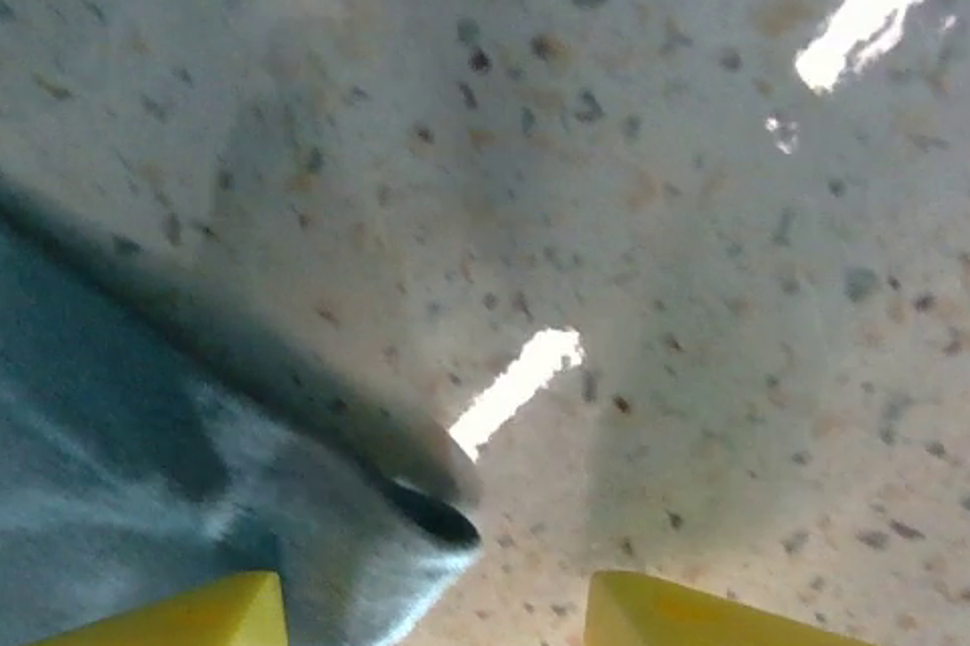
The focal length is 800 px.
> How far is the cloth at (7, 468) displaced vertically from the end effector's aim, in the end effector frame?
up: 0.012 m
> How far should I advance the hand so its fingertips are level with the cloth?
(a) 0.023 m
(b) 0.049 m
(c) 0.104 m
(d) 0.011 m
(d)
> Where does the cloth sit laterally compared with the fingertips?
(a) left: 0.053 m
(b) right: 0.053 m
(a)
